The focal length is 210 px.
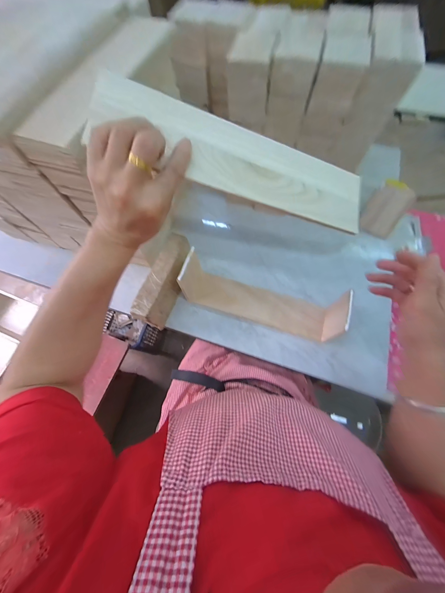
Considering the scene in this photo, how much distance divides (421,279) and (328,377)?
28.4 cm

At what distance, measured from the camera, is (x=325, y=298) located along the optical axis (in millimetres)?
532

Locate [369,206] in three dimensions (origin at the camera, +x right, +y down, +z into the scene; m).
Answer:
(0.401, -0.247, 0.588)

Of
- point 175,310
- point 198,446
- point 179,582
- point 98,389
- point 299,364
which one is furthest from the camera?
point 98,389

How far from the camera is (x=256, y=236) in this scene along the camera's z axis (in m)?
0.60

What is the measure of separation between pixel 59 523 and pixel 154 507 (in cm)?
6.0

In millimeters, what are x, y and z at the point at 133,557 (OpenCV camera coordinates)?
(-55, 160, 132)

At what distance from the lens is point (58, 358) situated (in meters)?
0.25

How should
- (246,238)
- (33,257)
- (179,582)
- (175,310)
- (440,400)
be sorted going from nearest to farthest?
1. (179,582)
2. (440,400)
3. (175,310)
4. (246,238)
5. (33,257)

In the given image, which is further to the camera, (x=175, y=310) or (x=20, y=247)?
(x=20, y=247)

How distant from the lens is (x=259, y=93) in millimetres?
480

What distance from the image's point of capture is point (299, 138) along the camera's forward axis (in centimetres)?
54.9

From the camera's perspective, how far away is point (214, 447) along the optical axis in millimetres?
211

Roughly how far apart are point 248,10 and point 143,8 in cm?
29.5

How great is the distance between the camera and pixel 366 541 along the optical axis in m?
0.17

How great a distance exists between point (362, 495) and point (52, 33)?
770mm

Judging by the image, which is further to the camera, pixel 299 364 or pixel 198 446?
pixel 299 364

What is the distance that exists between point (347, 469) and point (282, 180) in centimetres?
32.8

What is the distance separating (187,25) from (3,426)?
80.6 centimetres

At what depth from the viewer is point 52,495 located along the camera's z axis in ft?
0.50

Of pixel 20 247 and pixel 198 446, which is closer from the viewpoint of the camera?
pixel 198 446

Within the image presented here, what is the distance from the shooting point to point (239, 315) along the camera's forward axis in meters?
0.53

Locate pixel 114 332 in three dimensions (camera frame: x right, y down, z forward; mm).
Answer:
(-627, 209, 1247)
